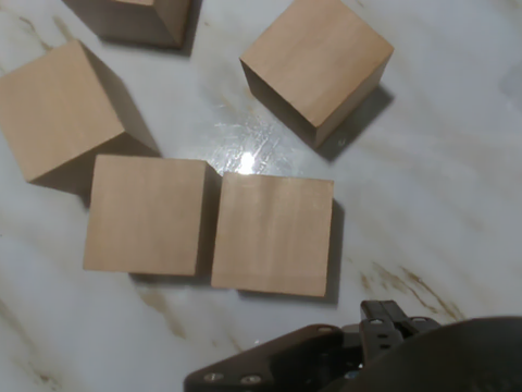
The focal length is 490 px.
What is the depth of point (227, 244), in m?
0.25
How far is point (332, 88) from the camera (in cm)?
26.0
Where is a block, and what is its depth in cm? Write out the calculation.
Pixel: (61, 102)
Edges: (12, 152), (126, 92)
Span in pixels = √((126 - 12)² + (152 - 92)²) = 129 px
Actual span ≈ 7.4 cm
Depth = focal length × actual span / span in pixels = 490 × 7.4 / 129 = 28.1 cm
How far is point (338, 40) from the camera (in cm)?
26.3
